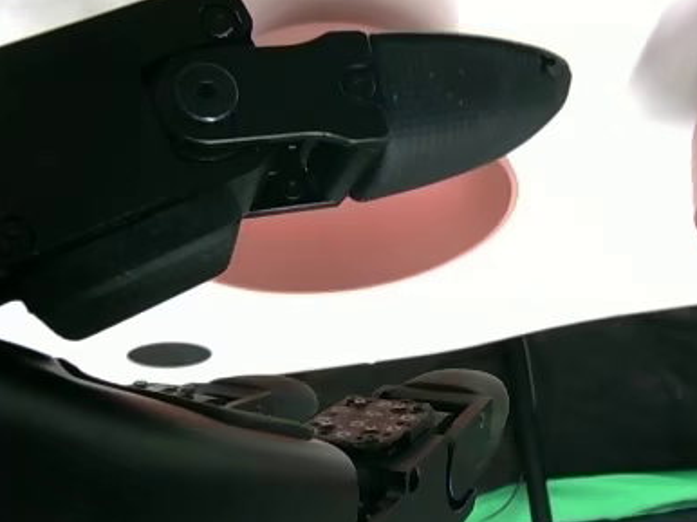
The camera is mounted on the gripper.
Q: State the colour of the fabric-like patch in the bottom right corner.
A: green
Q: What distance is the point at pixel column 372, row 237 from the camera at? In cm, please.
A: Roughly 31.4 cm.
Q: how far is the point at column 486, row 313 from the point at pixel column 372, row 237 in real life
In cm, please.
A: That's roughly 21.5 cm.
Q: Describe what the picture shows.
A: A black robot gripper is held over a bright white surface with a round pink object on it, with dark and green areas beyond the surface's edge.
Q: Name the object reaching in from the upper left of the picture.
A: a robot gripper finger
